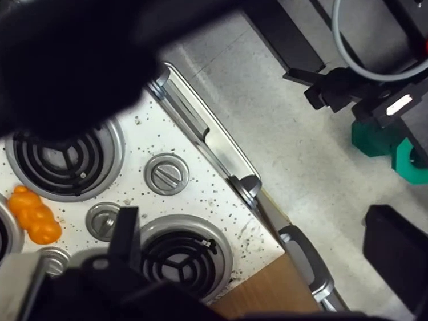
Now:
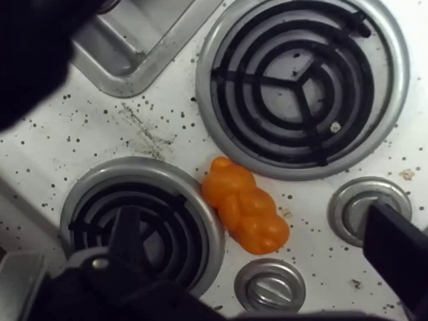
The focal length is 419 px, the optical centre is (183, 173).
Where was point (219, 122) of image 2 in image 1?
[18, 164]
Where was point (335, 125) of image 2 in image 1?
[83, 174]
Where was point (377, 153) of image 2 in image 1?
[111, 188]
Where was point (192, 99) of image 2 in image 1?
[3, 148]
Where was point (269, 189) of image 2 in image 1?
[50, 205]
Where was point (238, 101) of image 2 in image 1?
[29, 154]
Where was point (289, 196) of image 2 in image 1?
[63, 210]
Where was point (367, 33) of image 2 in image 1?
[99, 128]
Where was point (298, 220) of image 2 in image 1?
[68, 224]
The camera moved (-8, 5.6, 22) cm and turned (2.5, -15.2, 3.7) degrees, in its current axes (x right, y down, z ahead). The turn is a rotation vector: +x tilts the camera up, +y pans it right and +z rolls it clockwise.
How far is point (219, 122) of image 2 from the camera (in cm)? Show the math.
Match in image 1: (18, 164)
Lens distortion: small
With the camera's turn undone = (18, 164) rotated by (-2.5, 15.2, -3.7) degrees = (137, 189)
Shift in x = 137 - 219 = -82 px
Pixels from centre = 137 - 183 = -46 px
Depth = (focal length * move right - pixels from centre * move ahead) / shift = (419 * (-8) - (-46) * 22) / (-82) = (-3352 - (-1012)) / (-82) = -2340 / (-82) = 28.5 cm
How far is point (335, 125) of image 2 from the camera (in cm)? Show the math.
Match in image 1: (83, 174)
Lens distortion: small
With the camera's turn undone = (83, 174) rotated by (-2.5, 15.2, -3.7) degrees = (197, 195)
Shift in x = 197 - 335 = -138 px
Pixels from centre = 197 - 183 = 14 px
Depth = (focal length * move right - pixels from centre * move ahead) / shift = (419 * (-8) - 14 * 22) / (-138) = (-3352 - 308) / (-138) = -3660 / (-138) = 26.5 cm
